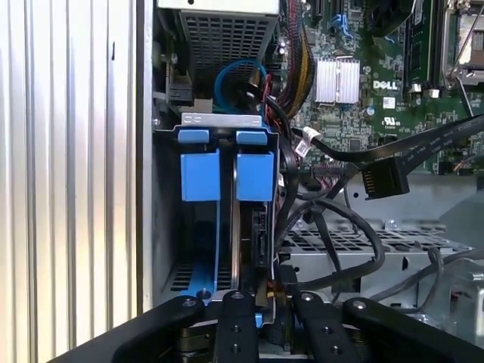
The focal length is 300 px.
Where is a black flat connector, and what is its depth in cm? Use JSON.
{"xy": [384, 178], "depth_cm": 10.9}
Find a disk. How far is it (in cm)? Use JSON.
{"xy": [254, 175], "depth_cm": 16.5}
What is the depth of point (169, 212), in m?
0.217
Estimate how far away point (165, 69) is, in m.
0.174
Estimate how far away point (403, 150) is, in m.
0.179
